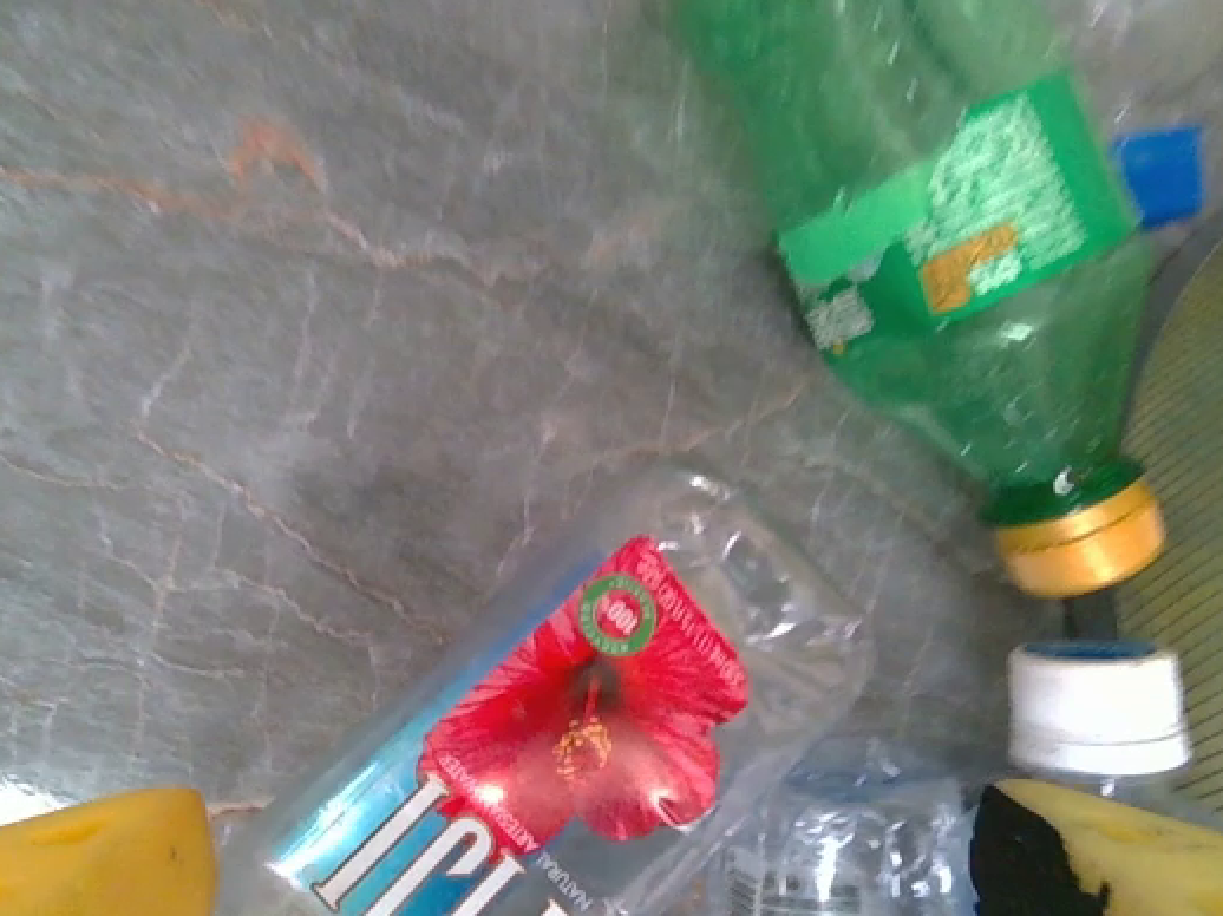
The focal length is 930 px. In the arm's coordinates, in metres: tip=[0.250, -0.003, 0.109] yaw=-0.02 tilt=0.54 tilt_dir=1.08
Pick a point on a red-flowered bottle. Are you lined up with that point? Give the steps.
Red-flowered bottle: at (537, 818)
Spot straight below the gripper: (498, 718)
Offset right in the picture ~ 0.006 m
Offset up in the picture ~ -0.016 m
Picture right, in the arm's axes = (cos(yaw), sin(yaw)) = (cos(-0.02), sin(-0.02)) = (1.000, -0.020)
Picture up, in the arm's axes = (-sin(yaw), cos(yaw)) = (0.020, 1.000)
Move = offset right * picture right + offset up * picture up = 0.006 * (1.000, -0.020) + (-0.016) * (0.020, 1.000) = (0.006, -0.016) m
Goal = tip + move = (0.250, -0.003) + (0.006, -0.016) = (0.256, -0.019) m
Length of the move = sqrt(0.006**2 + (-0.016)**2) = 0.017 m
Lined up (within 0.02 m)? 0.017 < 0.02, so yes
